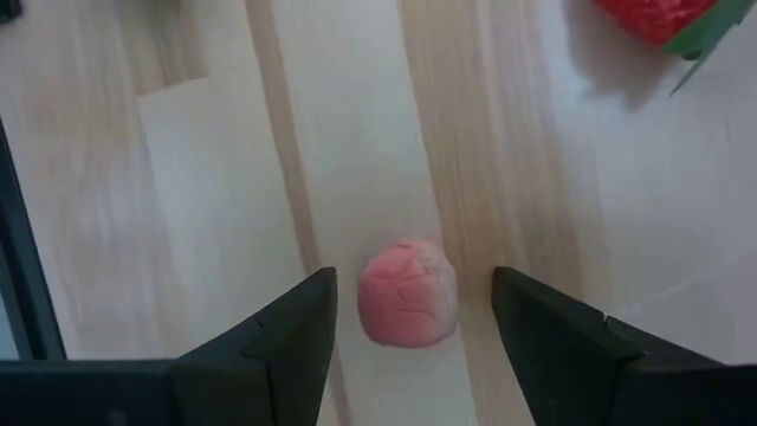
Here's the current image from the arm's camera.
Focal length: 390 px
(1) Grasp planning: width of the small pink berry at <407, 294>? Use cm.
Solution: 2.6 centimeters.
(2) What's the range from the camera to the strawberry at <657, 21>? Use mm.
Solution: 81 millimeters.
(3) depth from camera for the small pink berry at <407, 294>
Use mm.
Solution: 97 millimeters.
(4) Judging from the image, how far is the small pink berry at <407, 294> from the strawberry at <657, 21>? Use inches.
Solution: 3.2 inches.
